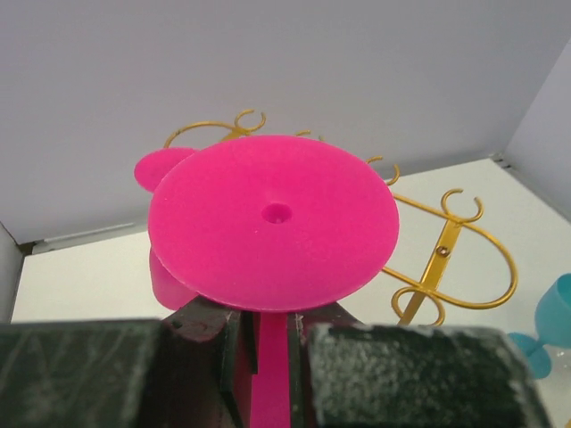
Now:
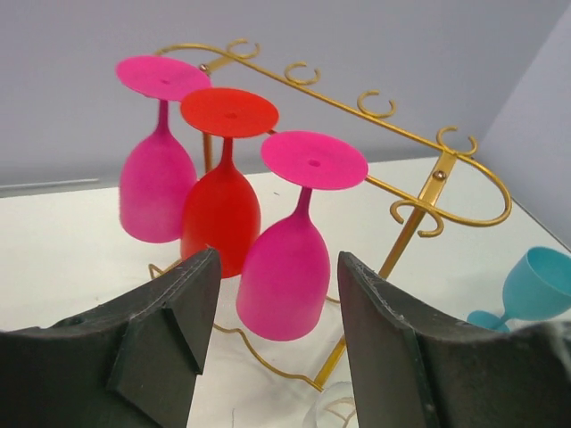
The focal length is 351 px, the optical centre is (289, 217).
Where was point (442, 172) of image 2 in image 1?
[445, 248]
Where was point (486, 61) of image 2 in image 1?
[507, 63]
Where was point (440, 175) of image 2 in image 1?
[443, 251]
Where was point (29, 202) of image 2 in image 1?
[75, 253]
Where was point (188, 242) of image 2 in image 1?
hidden
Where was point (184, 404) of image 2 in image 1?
on the gripper
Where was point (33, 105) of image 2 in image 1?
[70, 169]
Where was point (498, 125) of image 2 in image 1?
[526, 123]
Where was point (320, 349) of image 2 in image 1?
hidden
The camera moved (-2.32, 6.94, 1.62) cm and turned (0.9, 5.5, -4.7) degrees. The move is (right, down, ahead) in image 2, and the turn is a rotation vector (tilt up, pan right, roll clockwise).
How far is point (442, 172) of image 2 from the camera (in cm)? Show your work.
In image 1: (445, 248)
Lens distortion: small
Corrected for the turn = (445, 248) rotated by (-0.9, -5.5, 4.7) degrees = (403, 263)
Disparity in y = 263 - 172 = 91 px
Pixels from centre = 263 - 217 = 46 px
Depth = (focal length * move down - pixels from centre * move ahead) / disparity = (351 * 6.94 - 46 * 1.62) / 91 = (2435.94 - 74.52) / 91 = 2361.42 / 91 = 25.9 cm
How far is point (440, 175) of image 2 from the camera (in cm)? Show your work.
In image 1: (443, 251)
Lens distortion: small
Corrected for the turn = (443, 251) rotated by (-0.9, -5.5, 4.7) degrees = (401, 266)
Disparity in y = 266 - 175 = 91 px
Pixels from centre = 266 - 217 = 49 px
Depth = (focal length * move down - pixels from centre * move ahead) / disparity = (351 * 6.94 - 49 * 1.62) / 91 = (2435.94 - 79.38) / 91 = 2356.56 / 91 = 25.9 cm
